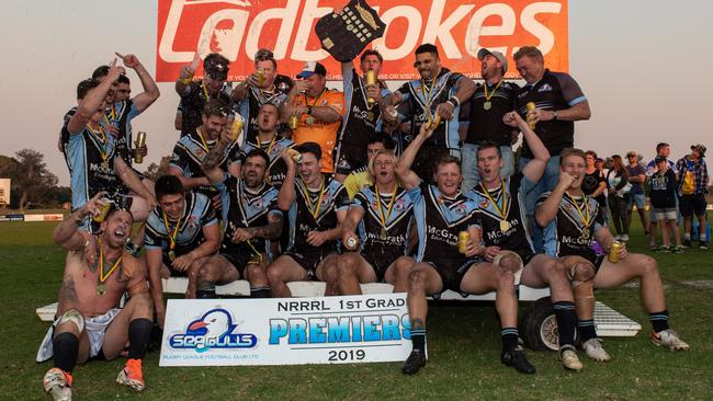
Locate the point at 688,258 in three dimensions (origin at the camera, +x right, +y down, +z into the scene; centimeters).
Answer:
(614, 107, 1208)

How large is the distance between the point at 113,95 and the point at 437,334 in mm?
3758

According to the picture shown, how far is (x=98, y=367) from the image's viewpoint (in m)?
4.87

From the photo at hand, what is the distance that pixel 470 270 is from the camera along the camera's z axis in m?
5.12

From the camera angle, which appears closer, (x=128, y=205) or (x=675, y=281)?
(x=128, y=205)

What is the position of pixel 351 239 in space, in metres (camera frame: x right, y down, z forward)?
(-0.04, 0.32, 5.31)

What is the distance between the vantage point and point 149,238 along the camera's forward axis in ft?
18.3

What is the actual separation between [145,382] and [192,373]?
0.35 m

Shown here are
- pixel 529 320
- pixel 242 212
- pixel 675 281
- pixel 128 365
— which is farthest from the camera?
pixel 675 281

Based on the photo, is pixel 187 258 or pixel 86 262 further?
pixel 187 258

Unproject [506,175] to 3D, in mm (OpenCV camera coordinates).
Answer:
(1452, -239, 6328)

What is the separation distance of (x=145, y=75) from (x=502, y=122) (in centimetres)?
366

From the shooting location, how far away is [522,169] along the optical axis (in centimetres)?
595

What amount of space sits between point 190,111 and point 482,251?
4111 mm

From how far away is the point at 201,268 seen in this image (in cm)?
549

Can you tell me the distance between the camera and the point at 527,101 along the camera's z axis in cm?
638

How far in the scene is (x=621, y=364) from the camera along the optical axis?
4.69 metres

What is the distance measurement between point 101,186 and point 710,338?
5451mm

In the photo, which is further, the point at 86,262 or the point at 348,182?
the point at 348,182

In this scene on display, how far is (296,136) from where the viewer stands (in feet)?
24.7

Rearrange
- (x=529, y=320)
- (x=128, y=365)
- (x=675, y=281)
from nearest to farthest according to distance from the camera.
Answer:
(x=128, y=365), (x=529, y=320), (x=675, y=281)

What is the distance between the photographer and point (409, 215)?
18.6 feet

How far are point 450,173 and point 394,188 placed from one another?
585 mm
